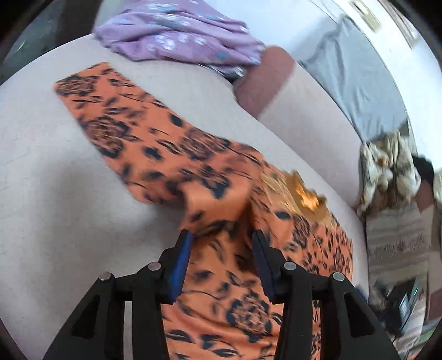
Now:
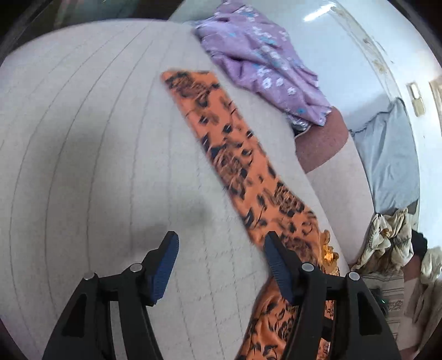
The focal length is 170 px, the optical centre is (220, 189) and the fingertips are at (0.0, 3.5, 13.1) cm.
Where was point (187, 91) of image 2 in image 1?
[73, 88]
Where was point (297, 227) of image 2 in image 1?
[217, 167]
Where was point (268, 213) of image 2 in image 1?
[164, 163]
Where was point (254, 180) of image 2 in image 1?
[142, 135]
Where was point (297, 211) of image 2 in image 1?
[219, 151]
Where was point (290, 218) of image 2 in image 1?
[205, 161]
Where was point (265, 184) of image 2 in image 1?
[163, 135]
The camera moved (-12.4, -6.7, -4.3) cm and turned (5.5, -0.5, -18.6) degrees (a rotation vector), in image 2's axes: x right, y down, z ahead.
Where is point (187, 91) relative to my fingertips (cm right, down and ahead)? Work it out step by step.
Same point in image 1: (73, 88)
Lens distortion: too large to triangulate
Depth by eye ≈ 21.8 cm
Right of the camera ≈ -5.0 cm
Down from the camera ≈ -14.3 cm
Offset = (right, down, depth) − fingertips = (-5.0, -14.3, 21.8) − (0.0, 3.5, 13.1) = (-5.0, -17.8, 8.7) cm
Would closing now pinch that exact spot? no
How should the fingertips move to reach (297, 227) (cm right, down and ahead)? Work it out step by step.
Same point in image 1: (217, 167)
Lens distortion: too large to triangulate
Depth by eye ≈ 24.7 cm
Right of the camera ≈ 12.2 cm
Down from the camera ≈ 6.1 cm
Offset = (right, down, depth) − fingertips = (12.2, 6.1, 24.7) − (0.0, 3.5, 13.1) = (12.2, 2.6, 11.6) cm
Would closing now pinch that exact spot? no
